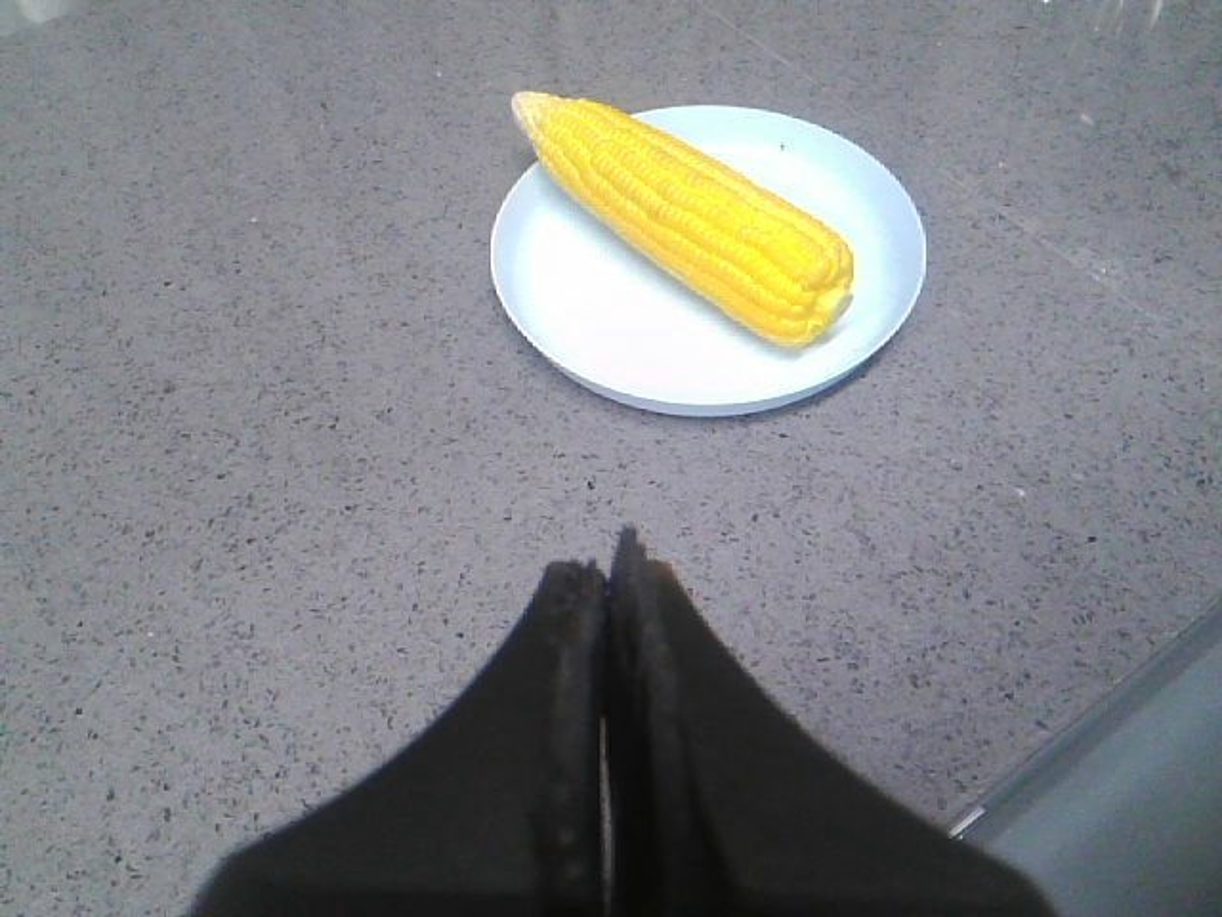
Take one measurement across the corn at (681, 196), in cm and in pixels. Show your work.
Physical size ≈ 4.6 cm
Endpoints: (645, 252), (708, 157)
Size in pixels = √((708 − 645)² + (252 − 157)²) = 114 px
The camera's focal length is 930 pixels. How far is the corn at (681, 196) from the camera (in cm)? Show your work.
Depth = focal length × physical size / size in pixels = 930 × 4.6 / 114 = 37.5 cm
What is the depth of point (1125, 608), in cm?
31.3
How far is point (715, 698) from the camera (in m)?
0.09
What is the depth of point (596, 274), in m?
0.41
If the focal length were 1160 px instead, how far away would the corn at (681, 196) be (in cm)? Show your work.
Depth = focal length × physical size / size in pixels = 1160 × 4.6 / 114 = 46.8 cm
